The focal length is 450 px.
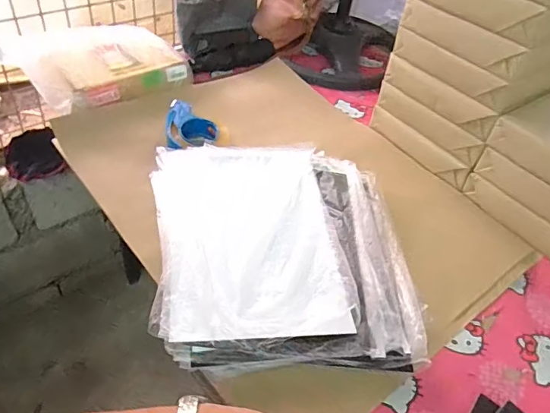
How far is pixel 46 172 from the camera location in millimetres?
1160

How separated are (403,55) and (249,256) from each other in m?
0.537

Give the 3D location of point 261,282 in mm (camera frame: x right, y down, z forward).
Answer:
(-21, 111, 663)

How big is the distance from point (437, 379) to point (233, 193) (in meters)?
0.424

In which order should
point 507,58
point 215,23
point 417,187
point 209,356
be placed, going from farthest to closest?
1. point 215,23
2. point 417,187
3. point 507,58
4. point 209,356

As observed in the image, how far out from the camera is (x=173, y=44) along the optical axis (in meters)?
1.227

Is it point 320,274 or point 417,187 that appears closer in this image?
point 320,274

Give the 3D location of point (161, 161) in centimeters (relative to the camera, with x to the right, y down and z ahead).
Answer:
(-20.5, -8.2, 80.7)

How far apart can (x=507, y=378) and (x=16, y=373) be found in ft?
4.284

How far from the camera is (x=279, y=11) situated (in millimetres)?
1173

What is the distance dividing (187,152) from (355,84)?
0.581 meters

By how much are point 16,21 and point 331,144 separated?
74.2 cm

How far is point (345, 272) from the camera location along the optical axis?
2.230 feet

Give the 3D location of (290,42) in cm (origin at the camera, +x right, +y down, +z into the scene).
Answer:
(4.1, -43.7, 120.3)

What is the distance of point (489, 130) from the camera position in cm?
84.6

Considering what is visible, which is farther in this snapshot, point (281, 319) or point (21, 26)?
point (21, 26)

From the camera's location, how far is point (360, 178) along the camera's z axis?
2.848 feet

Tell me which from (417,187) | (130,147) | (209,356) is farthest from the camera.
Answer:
(417,187)

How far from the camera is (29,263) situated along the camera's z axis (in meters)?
1.266

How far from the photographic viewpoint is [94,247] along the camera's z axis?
1.396 metres

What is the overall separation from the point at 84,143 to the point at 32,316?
72.4 centimetres

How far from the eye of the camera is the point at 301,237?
2.393 ft

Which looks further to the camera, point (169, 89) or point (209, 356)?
point (169, 89)
